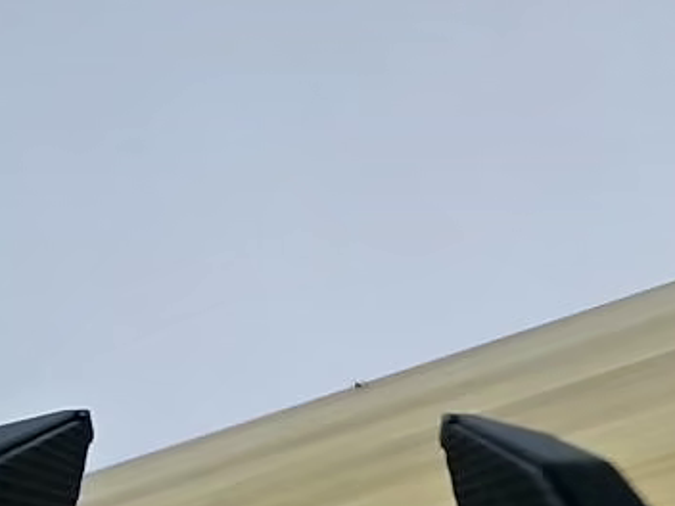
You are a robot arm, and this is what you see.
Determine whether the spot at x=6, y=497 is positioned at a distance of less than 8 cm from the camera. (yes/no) Yes.
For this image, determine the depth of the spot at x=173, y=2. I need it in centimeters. 71.1
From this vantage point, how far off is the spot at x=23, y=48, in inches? 26.8
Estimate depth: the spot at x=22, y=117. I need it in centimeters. 68.5
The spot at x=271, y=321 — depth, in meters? 0.768
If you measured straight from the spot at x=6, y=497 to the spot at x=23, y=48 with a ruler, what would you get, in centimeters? 74.7
